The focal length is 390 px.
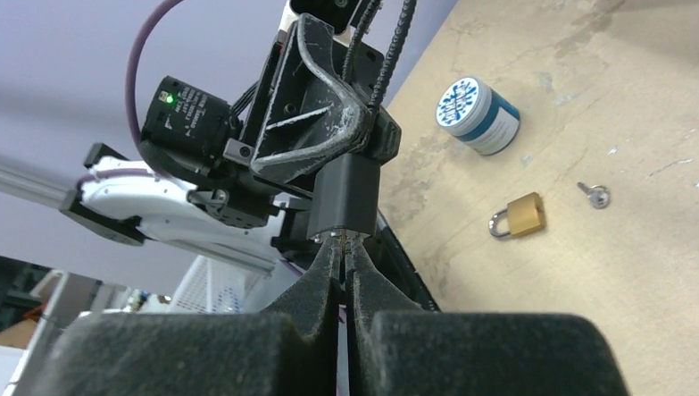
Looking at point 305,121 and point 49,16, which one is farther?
point 49,16

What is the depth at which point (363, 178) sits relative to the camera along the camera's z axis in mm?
151

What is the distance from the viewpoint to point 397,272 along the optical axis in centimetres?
49.1

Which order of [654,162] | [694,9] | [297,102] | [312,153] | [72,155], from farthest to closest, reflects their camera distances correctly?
[72,155]
[694,9]
[654,162]
[297,102]
[312,153]

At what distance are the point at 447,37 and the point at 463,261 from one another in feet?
1.261

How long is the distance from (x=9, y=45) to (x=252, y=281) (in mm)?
592

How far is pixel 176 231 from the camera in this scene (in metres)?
0.484

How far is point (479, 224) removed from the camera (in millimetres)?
425

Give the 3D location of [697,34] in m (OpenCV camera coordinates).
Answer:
(0.281, -0.132, 0.314)

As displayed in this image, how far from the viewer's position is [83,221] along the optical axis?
1.482 ft

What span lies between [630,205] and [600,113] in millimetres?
98

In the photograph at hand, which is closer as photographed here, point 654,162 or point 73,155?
point 654,162

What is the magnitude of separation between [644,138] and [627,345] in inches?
6.56

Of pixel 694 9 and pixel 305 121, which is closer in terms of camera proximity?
pixel 305 121

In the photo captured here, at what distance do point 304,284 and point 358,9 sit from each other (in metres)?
0.222

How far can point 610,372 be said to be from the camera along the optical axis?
0.103ft

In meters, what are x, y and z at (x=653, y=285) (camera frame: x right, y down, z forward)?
(0.217, 0.062, 0.273)

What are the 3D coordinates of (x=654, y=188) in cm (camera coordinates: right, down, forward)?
(23.5, -0.8, 29.7)

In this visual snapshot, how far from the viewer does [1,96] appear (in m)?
0.585

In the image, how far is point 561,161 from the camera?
1.222ft

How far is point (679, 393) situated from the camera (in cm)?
24.1

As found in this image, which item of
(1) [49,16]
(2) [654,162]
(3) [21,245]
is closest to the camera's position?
(2) [654,162]

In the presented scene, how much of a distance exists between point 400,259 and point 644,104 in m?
0.301
